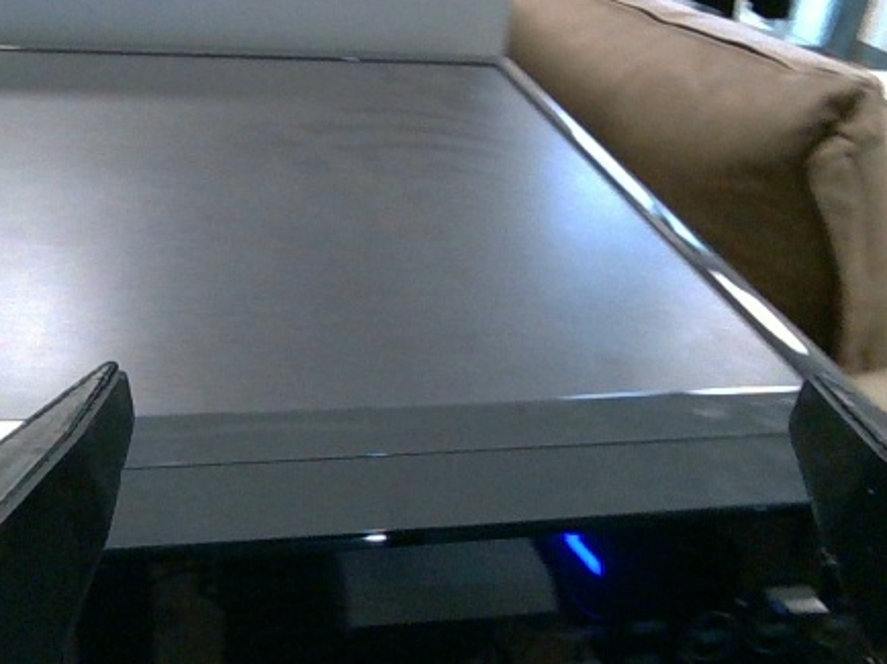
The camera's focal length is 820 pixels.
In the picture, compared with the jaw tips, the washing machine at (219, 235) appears higher.
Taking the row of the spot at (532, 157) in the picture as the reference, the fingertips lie below it.
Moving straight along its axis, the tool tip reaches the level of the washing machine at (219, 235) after 0.271m.
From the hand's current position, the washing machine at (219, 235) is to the left.
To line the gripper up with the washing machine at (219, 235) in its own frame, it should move 0.088m to the left and 0.130m down.
